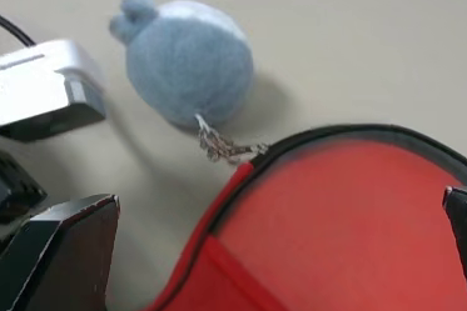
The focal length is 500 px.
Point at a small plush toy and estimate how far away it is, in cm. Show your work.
Pixel: (189, 58)
Endpoints: (166, 4), (214, 125)
Size in the image = sqrt((214 - 166)**2 + (125 - 4)**2) = 130 px
Actual size ~ 7.4 cm
Depth = focal length * actual size / size in the image = 500 * 7.4 / 130 = 28.5 cm
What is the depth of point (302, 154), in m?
0.294
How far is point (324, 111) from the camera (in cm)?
33.9
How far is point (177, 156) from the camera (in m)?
0.299
